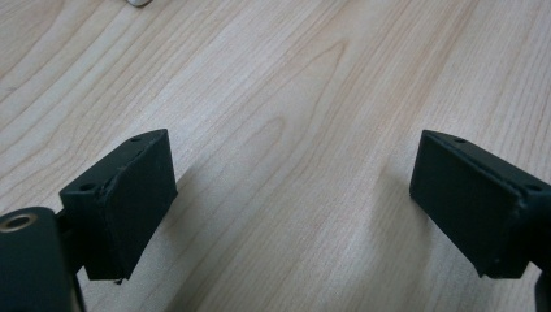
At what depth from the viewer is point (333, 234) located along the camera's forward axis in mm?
94

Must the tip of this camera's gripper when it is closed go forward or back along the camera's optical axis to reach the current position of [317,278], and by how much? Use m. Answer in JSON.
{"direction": "back", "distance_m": 0.019}

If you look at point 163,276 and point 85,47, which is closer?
point 163,276

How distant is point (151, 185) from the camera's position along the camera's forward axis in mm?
70

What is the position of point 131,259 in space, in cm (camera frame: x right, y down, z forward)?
(-3.1, 2.2, 6.0)

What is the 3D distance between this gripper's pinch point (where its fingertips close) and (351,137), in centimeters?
2.4

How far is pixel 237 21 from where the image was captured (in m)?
0.13

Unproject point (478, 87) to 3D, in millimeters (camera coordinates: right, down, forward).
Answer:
(86, -29, 119)

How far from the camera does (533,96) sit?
11.7 centimetres

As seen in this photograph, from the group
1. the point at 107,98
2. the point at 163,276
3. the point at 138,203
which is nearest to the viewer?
the point at 138,203

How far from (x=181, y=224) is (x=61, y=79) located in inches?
3.22

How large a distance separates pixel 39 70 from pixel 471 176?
0.16 metres

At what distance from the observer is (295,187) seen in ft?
0.33

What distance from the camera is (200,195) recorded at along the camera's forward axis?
0.10 m

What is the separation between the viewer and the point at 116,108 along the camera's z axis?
0.11 m

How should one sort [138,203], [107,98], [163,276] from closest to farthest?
1. [138,203]
2. [163,276]
3. [107,98]

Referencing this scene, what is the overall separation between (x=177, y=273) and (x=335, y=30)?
0.12 meters

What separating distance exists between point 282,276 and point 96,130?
0.09 meters

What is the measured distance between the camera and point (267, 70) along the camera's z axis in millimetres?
119

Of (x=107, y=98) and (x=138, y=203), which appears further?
(x=107, y=98)

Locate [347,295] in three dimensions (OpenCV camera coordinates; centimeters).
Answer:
(2.2, 4.3, 8.7)

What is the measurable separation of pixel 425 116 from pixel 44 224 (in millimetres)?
122

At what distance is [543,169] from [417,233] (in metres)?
0.06

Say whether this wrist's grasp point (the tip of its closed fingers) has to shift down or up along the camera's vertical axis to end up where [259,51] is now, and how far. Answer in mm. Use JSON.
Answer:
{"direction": "up", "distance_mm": 41}

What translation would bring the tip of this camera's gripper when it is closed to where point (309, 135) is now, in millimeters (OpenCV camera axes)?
(8, -3, 0)

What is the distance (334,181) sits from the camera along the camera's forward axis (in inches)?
3.97

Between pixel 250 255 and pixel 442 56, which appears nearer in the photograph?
pixel 250 255
